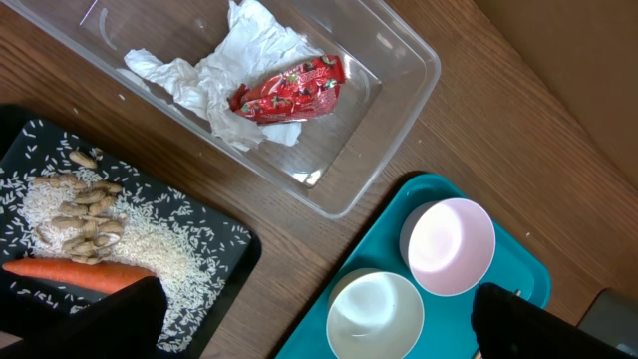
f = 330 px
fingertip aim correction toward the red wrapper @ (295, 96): Left 2.4 cm, up 0.8 cm
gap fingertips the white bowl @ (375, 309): 34.5 cm
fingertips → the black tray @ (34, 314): 38.1 cm
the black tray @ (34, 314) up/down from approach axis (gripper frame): Down 19.1 cm
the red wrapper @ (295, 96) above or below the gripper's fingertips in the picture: Above
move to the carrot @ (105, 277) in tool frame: Left 21.6 cm, down 15.7 cm, forward 17.5 cm
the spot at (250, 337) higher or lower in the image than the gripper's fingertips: Lower
